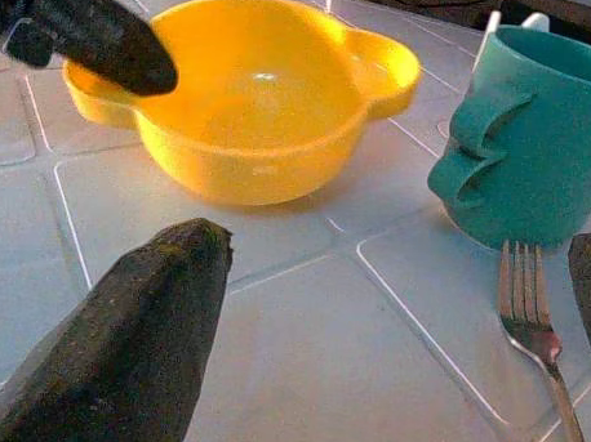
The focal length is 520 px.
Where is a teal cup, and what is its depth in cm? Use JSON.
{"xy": [547, 124], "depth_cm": 20.8}
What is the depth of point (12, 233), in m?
0.19
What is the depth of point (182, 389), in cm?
7.7
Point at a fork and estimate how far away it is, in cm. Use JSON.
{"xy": [521, 289], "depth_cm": 22.9}
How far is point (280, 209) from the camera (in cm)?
24.6
